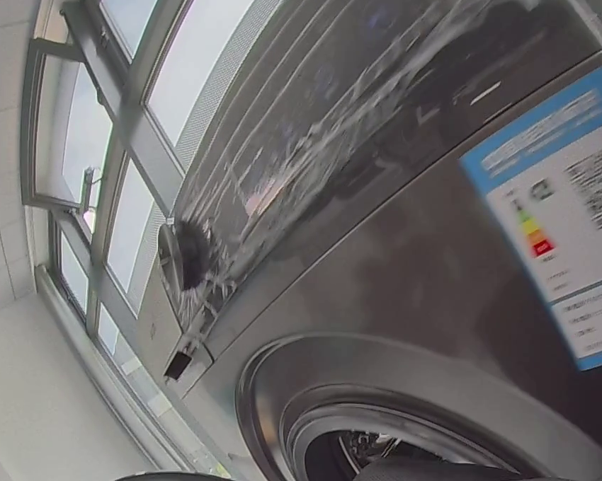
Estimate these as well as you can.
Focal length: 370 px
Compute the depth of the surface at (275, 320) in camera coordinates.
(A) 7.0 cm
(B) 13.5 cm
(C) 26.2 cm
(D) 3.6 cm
(C)
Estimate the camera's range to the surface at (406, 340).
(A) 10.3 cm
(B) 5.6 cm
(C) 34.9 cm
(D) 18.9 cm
(D)
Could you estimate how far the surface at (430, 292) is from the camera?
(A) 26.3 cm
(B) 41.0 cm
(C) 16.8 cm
(C)
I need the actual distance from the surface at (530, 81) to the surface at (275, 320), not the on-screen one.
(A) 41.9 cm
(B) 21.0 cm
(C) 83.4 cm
(B)
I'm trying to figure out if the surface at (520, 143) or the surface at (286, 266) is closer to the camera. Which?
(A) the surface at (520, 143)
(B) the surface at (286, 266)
(A)
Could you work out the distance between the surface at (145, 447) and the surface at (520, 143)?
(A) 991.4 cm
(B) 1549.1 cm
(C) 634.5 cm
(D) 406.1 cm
(D)
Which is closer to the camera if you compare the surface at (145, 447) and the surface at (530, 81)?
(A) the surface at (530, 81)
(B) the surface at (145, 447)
(A)
